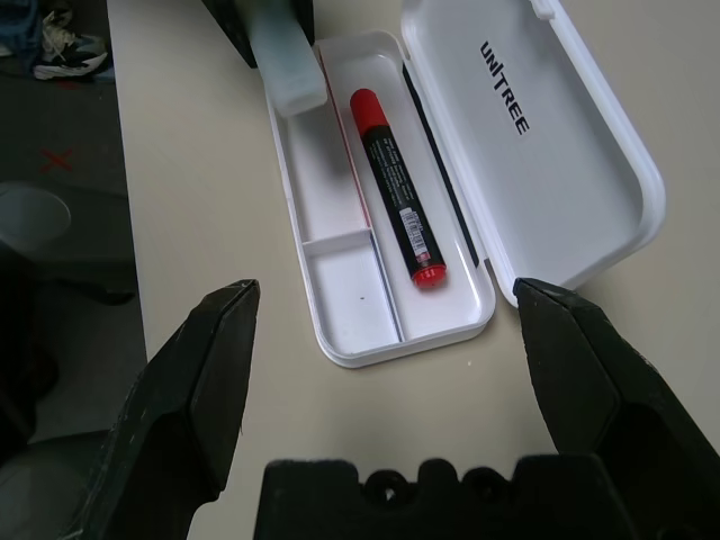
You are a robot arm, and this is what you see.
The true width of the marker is 17mm.
